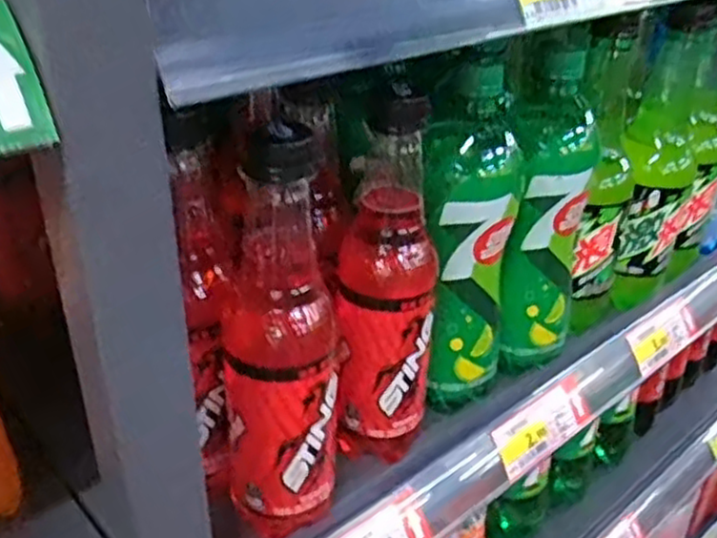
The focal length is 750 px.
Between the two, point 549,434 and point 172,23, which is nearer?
point 172,23

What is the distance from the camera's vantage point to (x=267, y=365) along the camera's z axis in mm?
341

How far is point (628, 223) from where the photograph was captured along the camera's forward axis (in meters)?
0.558

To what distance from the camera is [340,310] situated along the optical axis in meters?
0.403

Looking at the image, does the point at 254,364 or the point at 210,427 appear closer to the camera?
the point at 254,364

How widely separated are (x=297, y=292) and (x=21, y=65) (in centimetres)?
16.6

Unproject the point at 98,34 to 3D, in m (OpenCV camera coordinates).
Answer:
(-0.072, -0.065, 0.209)

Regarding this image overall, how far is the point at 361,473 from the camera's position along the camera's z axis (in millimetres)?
439

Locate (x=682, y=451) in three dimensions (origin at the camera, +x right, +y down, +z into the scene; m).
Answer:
(0.414, 0.234, 0.938)

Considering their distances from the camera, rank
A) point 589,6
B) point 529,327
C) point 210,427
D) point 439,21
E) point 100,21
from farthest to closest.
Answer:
point 529,327, point 210,427, point 589,6, point 439,21, point 100,21

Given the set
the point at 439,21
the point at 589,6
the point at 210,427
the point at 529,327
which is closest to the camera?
the point at 439,21

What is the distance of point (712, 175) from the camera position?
58.9 centimetres

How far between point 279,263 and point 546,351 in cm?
25.1

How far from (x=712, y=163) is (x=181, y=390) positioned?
0.480 m

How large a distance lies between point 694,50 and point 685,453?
0.613 m

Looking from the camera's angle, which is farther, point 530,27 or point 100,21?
point 530,27

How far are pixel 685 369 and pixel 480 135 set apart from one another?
651 mm

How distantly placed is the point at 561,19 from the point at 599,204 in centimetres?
20.3

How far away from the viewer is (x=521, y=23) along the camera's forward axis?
12.24 inches

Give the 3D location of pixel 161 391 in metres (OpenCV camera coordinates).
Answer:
(-0.069, 0.043, 0.266)

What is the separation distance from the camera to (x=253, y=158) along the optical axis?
307 millimetres

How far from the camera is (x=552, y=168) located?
0.458 m

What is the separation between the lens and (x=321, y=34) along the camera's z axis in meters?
0.262
